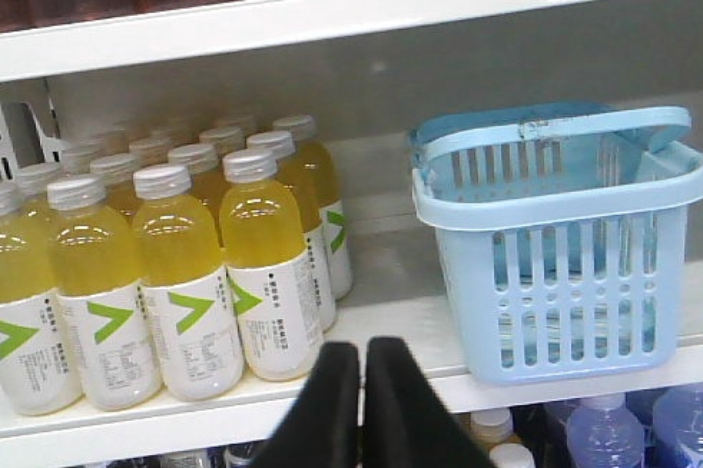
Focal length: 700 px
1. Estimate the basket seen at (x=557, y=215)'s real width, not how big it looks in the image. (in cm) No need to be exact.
16
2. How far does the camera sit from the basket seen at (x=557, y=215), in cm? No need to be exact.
45
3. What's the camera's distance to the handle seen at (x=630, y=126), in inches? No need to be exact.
18
